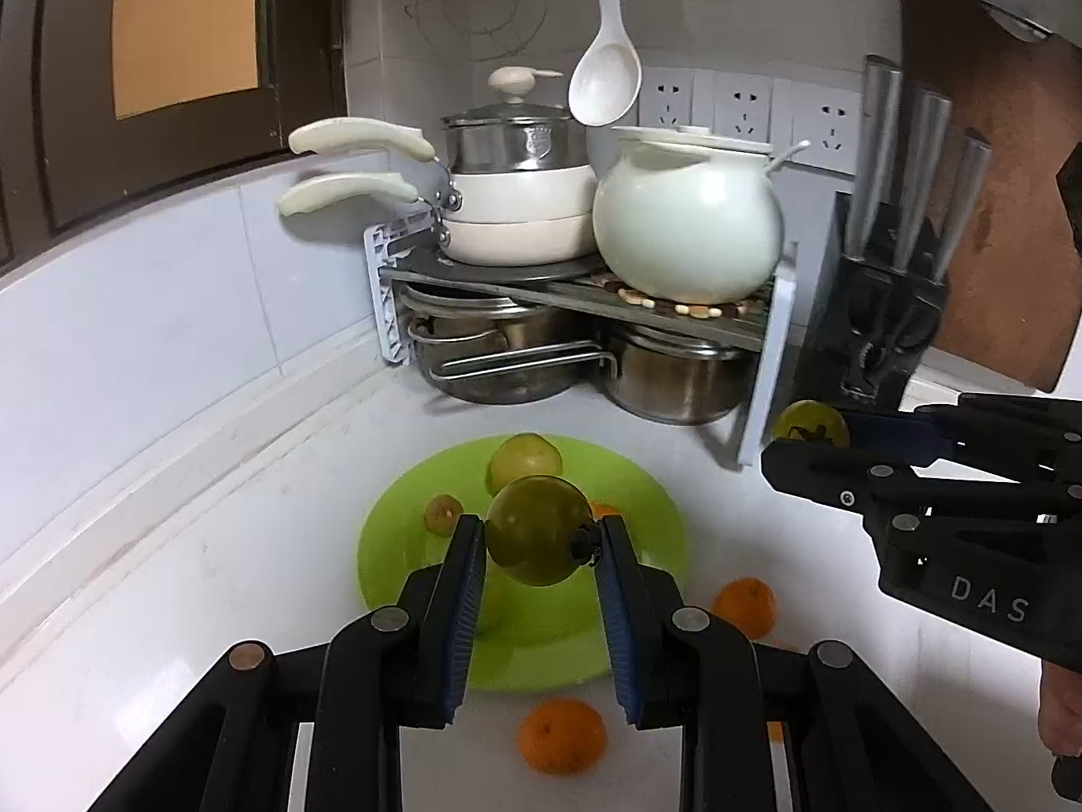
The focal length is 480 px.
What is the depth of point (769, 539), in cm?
32.2
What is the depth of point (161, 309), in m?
0.307
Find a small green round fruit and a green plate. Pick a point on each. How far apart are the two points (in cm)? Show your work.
Small green round fruit: at (537, 512), depth ≈ 11.4 cm
Green plate: at (546, 640), depth ≈ 25.7 cm
Gap in the image plane ≈ 11.1 cm
Depth gap = 25.7 - 11.4 = 14.3 cm
Straight-line distance = sqrt(gap in the image plane^2 + depth gap^2) = sqrt(11.1^2 + 14.3^2) = 18.1 cm
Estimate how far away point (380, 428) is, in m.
0.450
